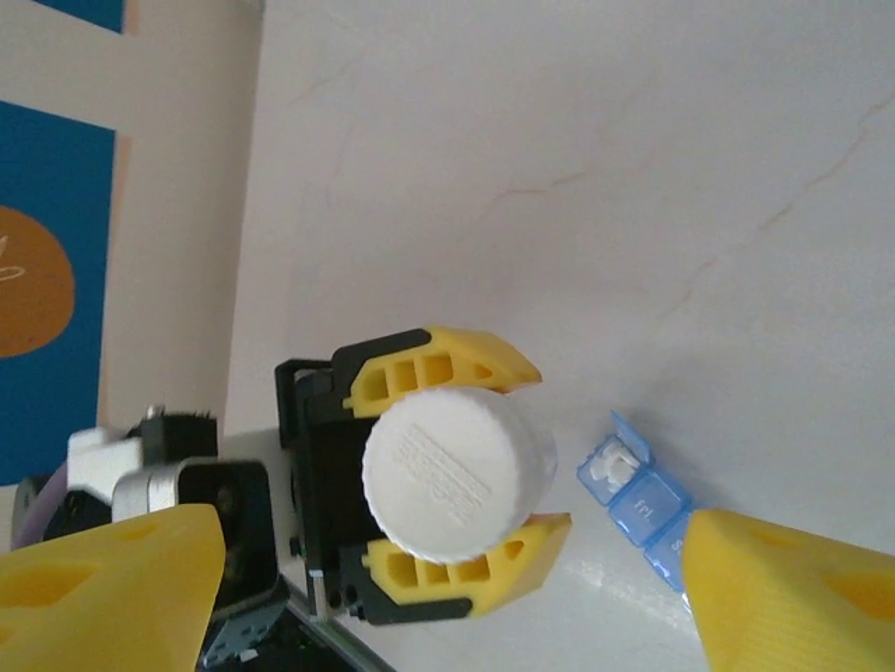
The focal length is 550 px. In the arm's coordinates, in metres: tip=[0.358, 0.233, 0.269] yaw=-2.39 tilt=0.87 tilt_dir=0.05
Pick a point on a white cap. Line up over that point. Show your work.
White cap: pixel (457, 468)
Where the gripper would land: (782, 422)
Offset right in the image: about -0.021 m
Offset up in the image: about 0.005 m (as if seen from straight overhead; perspective puts the point's pixel below the landing spot)
Image right, in the arm's axes = (cos(yaw), sin(yaw)) = (cos(-2.39), sin(-2.39)) = (-0.731, -0.683)
Image up, in the arm's axes = (-sin(yaw), cos(yaw)) = (0.683, -0.731)
Move = offset right * image right + offset up * image up = -0.021 * (-0.731, -0.683) + 0.005 * (0.683, -0.731) = (0.019, 0.011) m
New position = tip + move = (0.358, 0.233) + (0.019, 0.011) = (0.377, 0.244) m
Distance to move = sqrt(0.019^2 + 0.011^2) = 0.022 m
Already lined up (within 0.02 m)? 0.022 >= 0.02, so no
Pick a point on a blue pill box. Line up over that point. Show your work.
Blue pill box: pixel (650, 507)
Where the gripper would land: (782, 422)
Offset right in the image: about -0.063 m
Offset up in the image: about -0.051 m
Image right, in the arm's axes = (cos(yaw), sin(yaw)) = (cos(-2.39), sin(-2.39)) = (-0.731, -0.683)
Image up, in the arm's axes = (-sin(yaw), cos(yaw)) = (0.683, -0.731)
Move = offset right * image right + offset up * image up = -0.063 * (-0.731, -0.683) + (-0.051) * (0.683, -0.731) = (0.011, 0.080) m
New position = tip + move = (0.358, 0.233) + (0.011, 0.080) = (0.369, 0.313) m
Distance to move = sqrt(0.011^2 + 0.080^2) = 0.081 m
Already lined up (within 0.02 m)? 0.081 >= 0.02, so no
